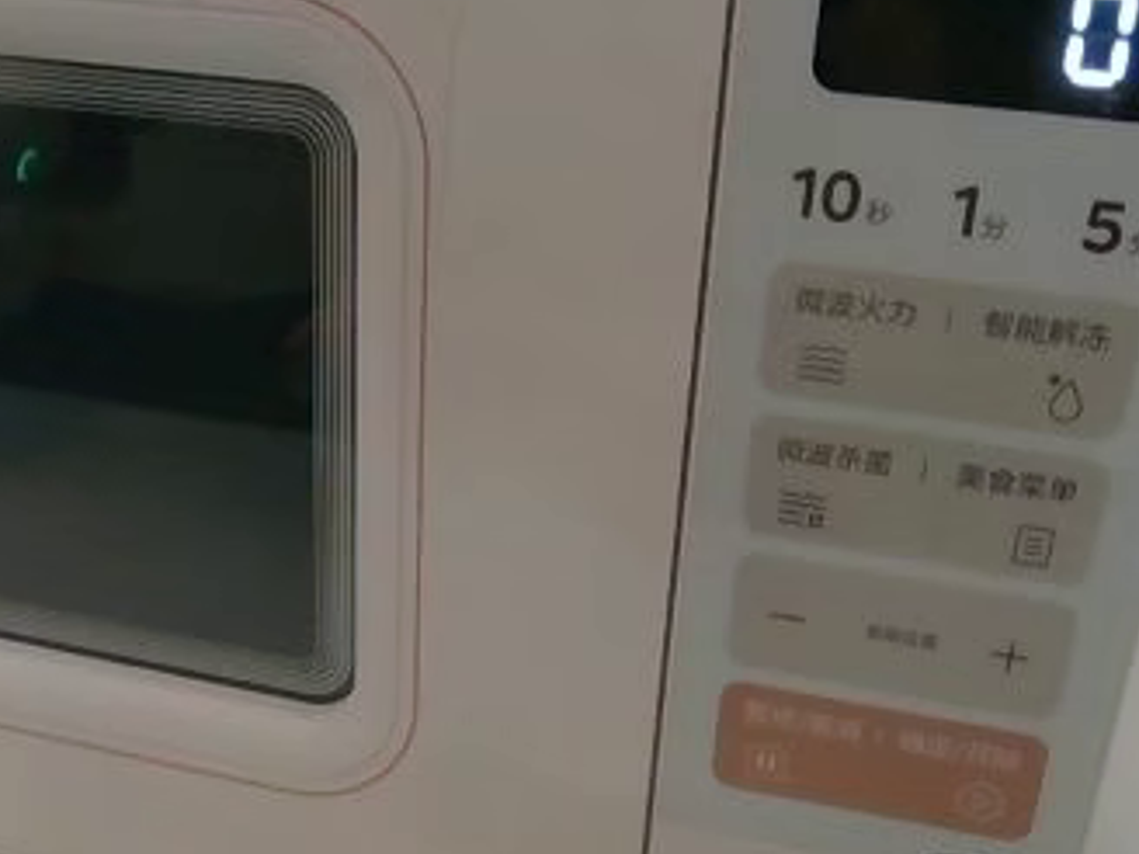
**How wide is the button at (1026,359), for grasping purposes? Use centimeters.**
2.1 centimetres

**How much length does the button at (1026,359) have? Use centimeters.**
5.7 centimetres

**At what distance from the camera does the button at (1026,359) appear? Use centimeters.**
21.5 centimetres

